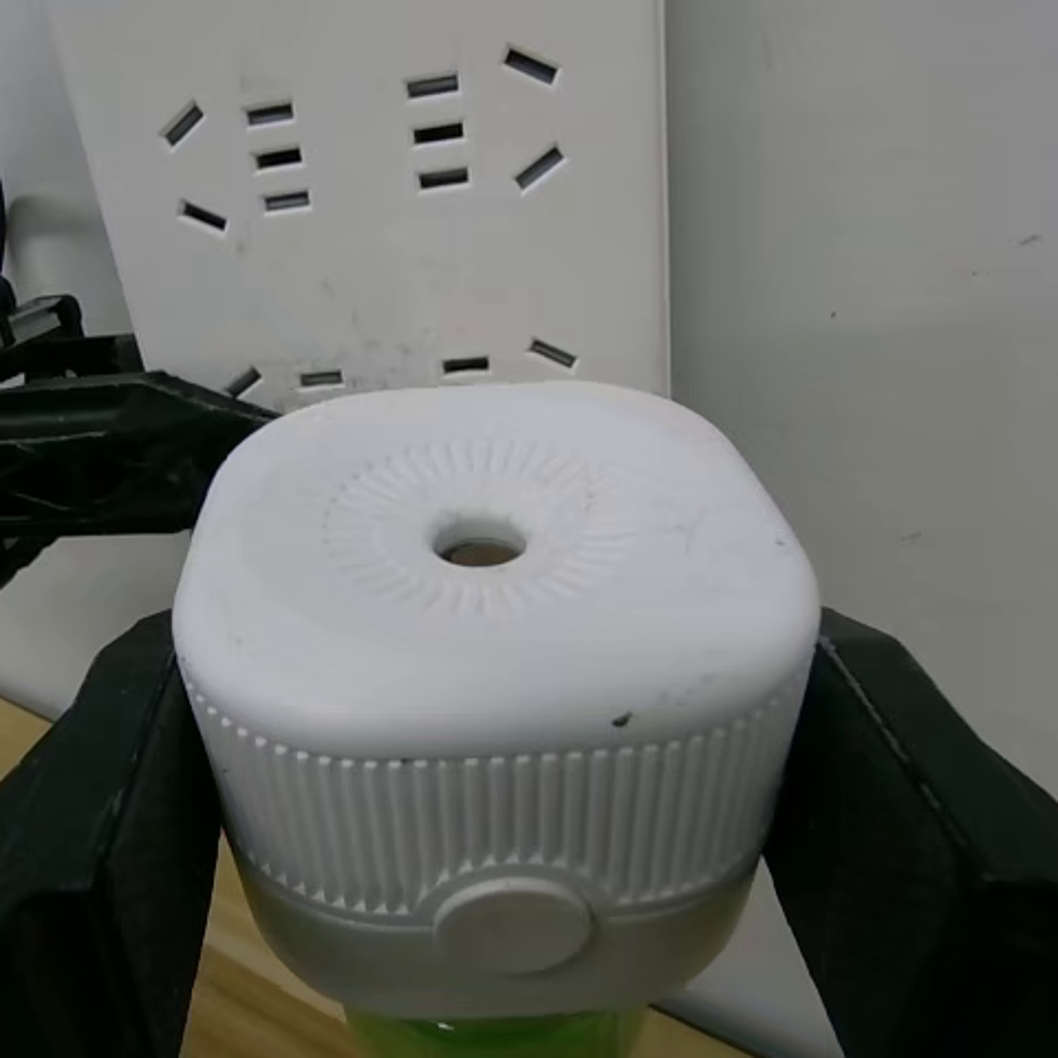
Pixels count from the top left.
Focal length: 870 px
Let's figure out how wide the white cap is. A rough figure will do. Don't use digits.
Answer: two inches
